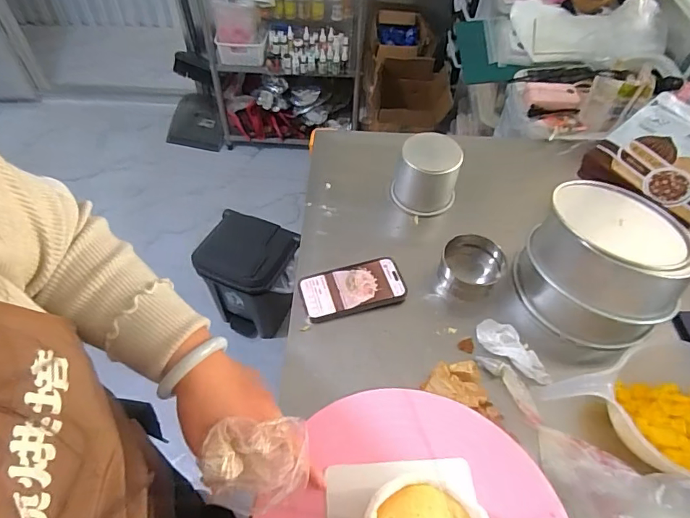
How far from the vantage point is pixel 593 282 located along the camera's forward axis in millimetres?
659

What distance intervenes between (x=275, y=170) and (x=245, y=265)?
69.5 cm

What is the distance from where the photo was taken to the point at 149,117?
2.00 m

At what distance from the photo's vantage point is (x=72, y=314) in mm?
394

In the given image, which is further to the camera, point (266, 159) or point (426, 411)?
point (266, 159)

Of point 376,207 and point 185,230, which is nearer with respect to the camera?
point 376,207

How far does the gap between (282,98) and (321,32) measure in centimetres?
28.0

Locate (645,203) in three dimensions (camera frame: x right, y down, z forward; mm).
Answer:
(439, -83, 717)

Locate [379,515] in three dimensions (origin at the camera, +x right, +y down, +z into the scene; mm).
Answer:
(26, 204, 382)

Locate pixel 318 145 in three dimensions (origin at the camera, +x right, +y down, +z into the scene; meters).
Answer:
(-0.062, -0.260, 1.057)

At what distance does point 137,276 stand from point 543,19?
1261mm

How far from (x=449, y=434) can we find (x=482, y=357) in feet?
0.65

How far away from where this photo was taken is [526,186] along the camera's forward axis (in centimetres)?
110.6

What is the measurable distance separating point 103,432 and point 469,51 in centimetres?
131.4

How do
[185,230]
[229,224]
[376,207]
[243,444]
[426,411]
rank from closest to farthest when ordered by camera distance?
[243,444] → [426,411] → [376,207] → [229,224] → [185,230]

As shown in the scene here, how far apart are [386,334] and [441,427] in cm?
20.9

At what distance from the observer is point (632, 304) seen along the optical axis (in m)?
0.63

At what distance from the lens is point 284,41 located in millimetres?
1547

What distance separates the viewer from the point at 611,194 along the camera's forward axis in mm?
720

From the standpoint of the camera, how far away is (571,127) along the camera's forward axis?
0.95 metres

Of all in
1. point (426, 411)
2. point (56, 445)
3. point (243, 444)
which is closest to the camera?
point (56, 445)

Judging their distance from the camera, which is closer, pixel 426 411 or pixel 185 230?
pixel 426 411

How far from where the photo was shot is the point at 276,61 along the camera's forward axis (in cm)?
156.3
